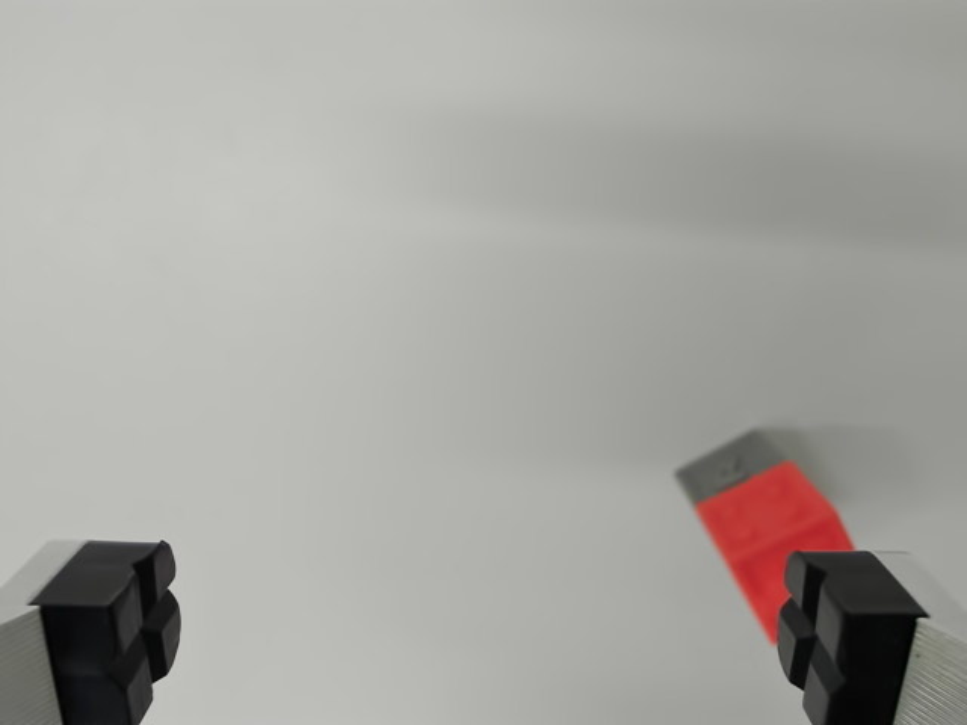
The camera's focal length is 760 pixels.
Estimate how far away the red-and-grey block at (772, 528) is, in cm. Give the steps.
Actual span ~ 5.4 cm
Edge pixels: (723, 557), (825, 498)
Apparent span = sqrt((825 - 723)**2 + (557 - 498)**2) = 118 px
Distance from the camera = focal length * actual span / apparent span = 760 * 5.4 / 118 = 34.8 cm
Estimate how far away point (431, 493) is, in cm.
46.2
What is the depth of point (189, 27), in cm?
39.2
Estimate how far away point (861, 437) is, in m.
0.452
